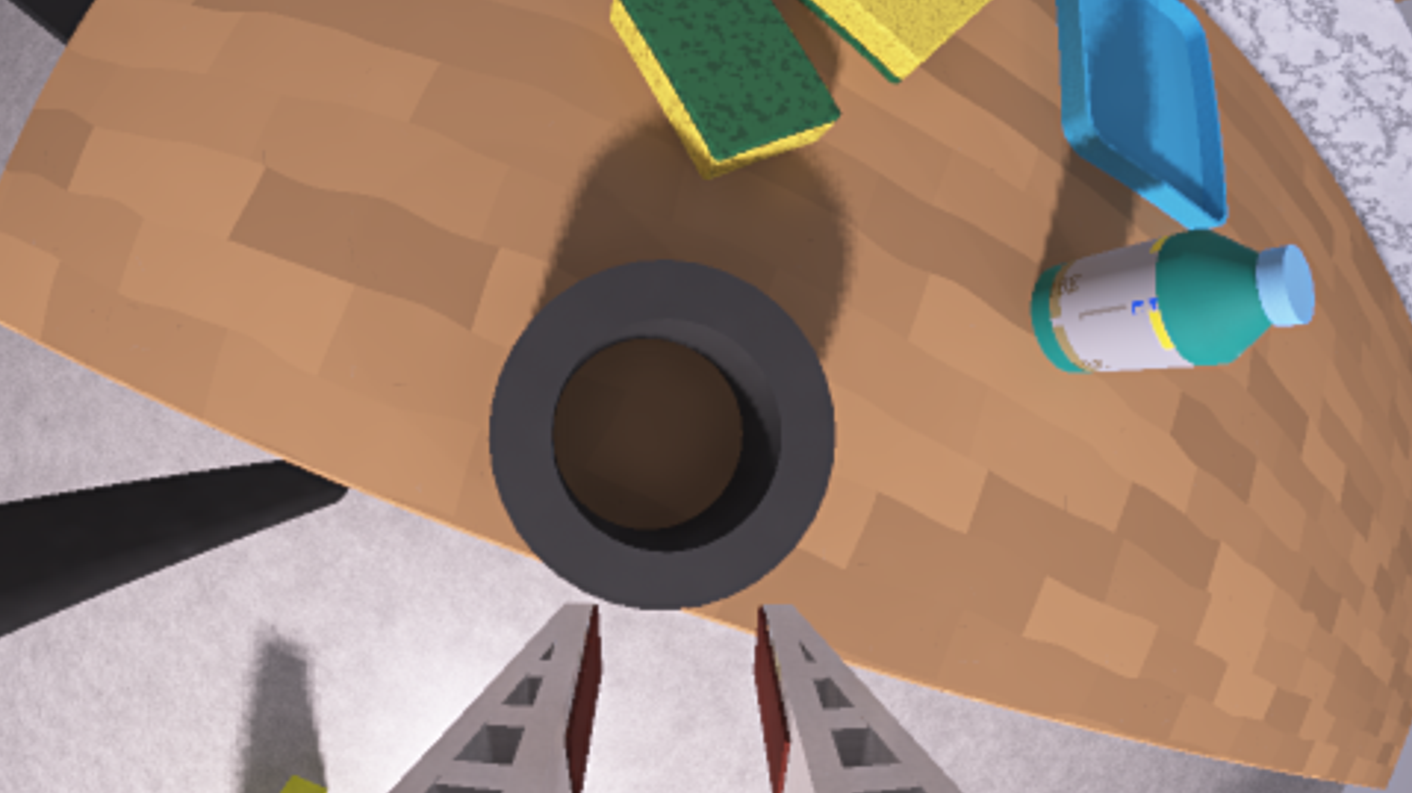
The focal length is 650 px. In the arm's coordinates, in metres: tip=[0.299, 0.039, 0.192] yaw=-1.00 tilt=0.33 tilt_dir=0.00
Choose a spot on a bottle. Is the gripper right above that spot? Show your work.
Bottle: at (1168, 302)
Going straight down, the gripper lands at: (601, 502)
Error right in the picture ≈ 0.209 m
Error up in the picture ≈ 0.087 m
Picture right, in the arm's axes = (cos(yaw), sin(yaw)) = (cos(-1.00), sin(-1.00)) = (0.540, -0.841)
Picture up, in the arm's axes = (-sin(yaw), cos(yaw)) = (0.841, 0.540)
Move = error right * picture right + error up * picture up = 0.209 * (0.540, -0.841) + 0.087 * (0.841, 0.540) = (0.186, -0.129) m
New position = tip + move = (0.299, 0.039) + (0.186, -0.129) = (0.485, -0.090) m
Length of the move = sqrt(0.186^2 + (-0.129)^2) = 0.226 m
Lined up (within 0.02 m)? 0.226 >= 0.02, so no
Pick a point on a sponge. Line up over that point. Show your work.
Sponge: at (723, 63)
Going straight down, the gripper lands at: (601, 502)
Error right in the picture ≈ 0.041 m
Error up in the picture ≈ 0.177 m
Picture right, in the arm's axes = (cos(yaw), sin(yaw)) = (cos(-1.00), sin(-1.00)) = (0.540, -0.841)
Picture up, in the arm's axes = (-sin(yaw), cos(yaw)) = (0.841, 0.540)
Move = error right * picture right + error up * picture up = 0.041 * (0.540, -0.841) + 0.177 * (0.841, 0.540) = (0.171, 0.061) m
New position = tip + move = (0.299, 0.039) + (0.171, 0.061) = (0.470, 0.100) m
Length of the move = sqrt(0.171^2 + 0.061^2) = 0.182 m
Lined up before moving (within 0.02 m)? 0.182 >= 0.02, so no
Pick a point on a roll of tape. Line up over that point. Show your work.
Roll of tape: at (767, 449)
Going straight down, the gripper lands at: (601, 502)
Error right in the picture ≈ 0.056 m
Error up in the picture ≈ 0.022 m
Picture right, in the arm's axes = (cos(yaw), sin(yaw)) = (cos(-1.00), sin(-1.00)) = (0.540, -0.841)
Picture up, in the arm's axes = (-sin(yaw), cos(yaw)) = (0.841, 0.540)
Move = error right * picture right + error up * picture up = 0.056 * (0.540, -0.841) + 0.022 * (0.841, 0.540) = (0.049, -0.035) m
New position = tip + move = (0.299, 0.039) + (0.049, -0.035) = (0.348, 0.004) m
Length of the move = sqrt(0.049^2 + (-0.035)^2) = 0.060 m
Lined up before moving (within 0.02 m)? 0.060 >= 0.02, so no
